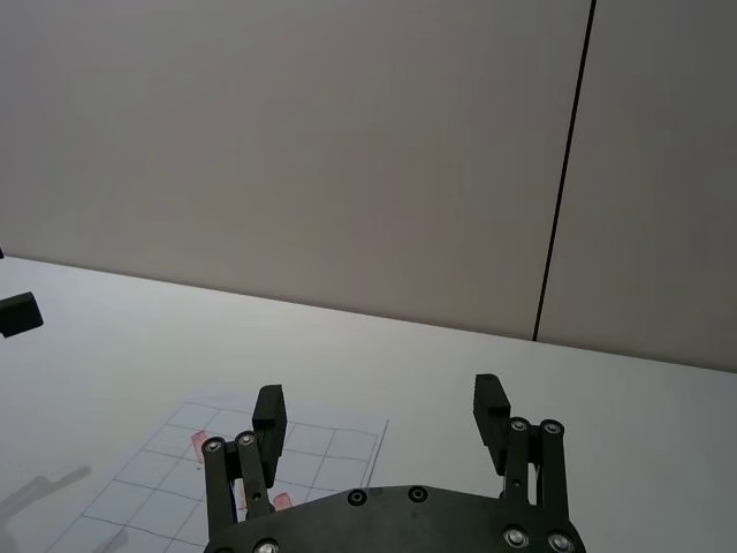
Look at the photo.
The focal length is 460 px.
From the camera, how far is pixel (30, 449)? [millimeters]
388 mm
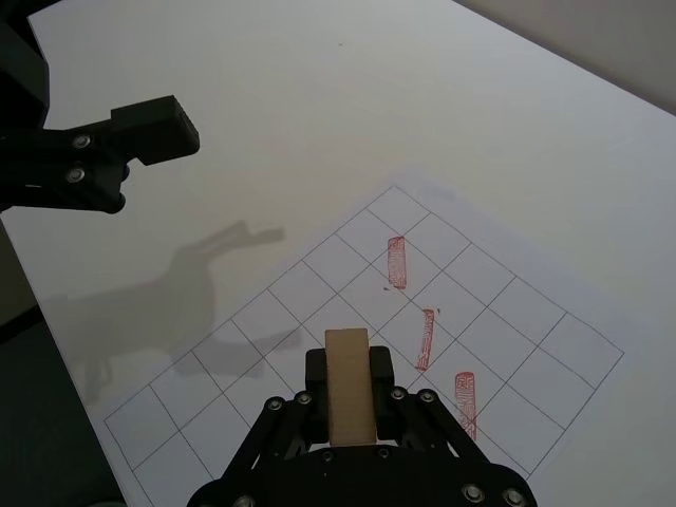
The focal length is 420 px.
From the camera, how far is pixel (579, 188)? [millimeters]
315 mm
